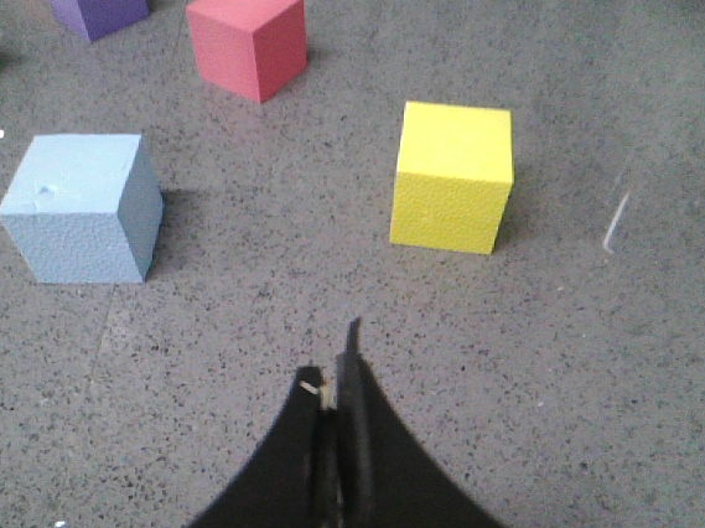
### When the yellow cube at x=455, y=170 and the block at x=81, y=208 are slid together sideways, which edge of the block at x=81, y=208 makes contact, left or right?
Right.

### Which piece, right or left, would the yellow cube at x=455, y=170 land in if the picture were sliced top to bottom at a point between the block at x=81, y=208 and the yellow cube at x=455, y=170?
Right.

